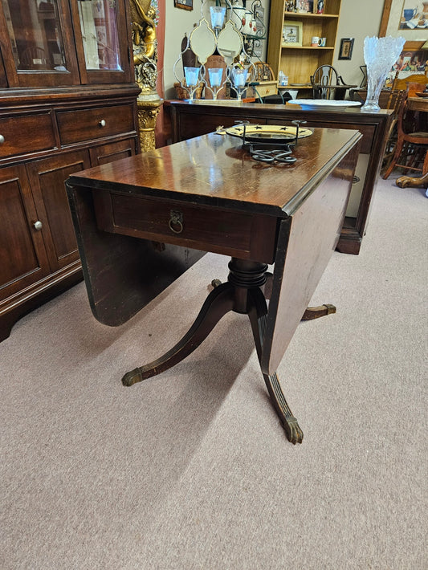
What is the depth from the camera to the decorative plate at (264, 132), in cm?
129.6
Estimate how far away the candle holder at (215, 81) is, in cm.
245.9
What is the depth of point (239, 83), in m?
2.53
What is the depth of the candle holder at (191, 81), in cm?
243.6
